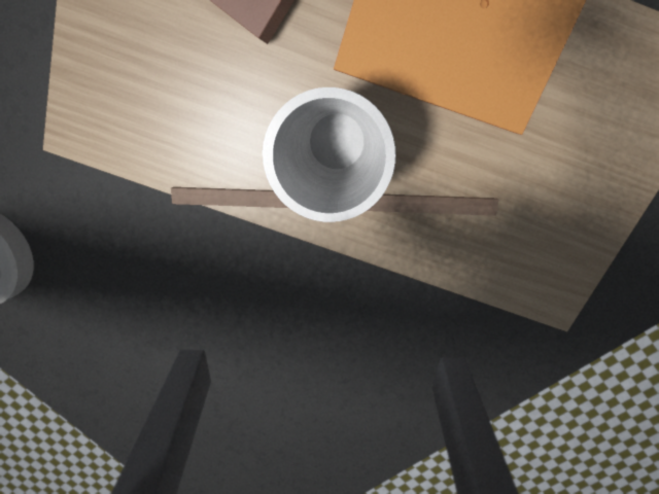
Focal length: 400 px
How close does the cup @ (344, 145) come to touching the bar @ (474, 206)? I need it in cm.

1.4 cm

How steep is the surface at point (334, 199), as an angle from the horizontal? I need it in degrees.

85 deg

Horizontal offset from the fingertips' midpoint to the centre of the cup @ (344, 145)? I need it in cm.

5.1 cm

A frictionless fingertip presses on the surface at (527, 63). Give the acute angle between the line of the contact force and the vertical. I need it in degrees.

0 deg

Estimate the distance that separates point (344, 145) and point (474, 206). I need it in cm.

11.0 cm

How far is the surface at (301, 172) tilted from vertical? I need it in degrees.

6 deg

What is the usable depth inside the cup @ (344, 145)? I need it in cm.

9.8 cm

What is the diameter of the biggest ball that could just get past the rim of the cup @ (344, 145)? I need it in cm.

6.0 cm

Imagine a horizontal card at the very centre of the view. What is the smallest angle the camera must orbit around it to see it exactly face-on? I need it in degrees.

20 deg

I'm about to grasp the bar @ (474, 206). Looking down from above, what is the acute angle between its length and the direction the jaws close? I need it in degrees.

1 deg

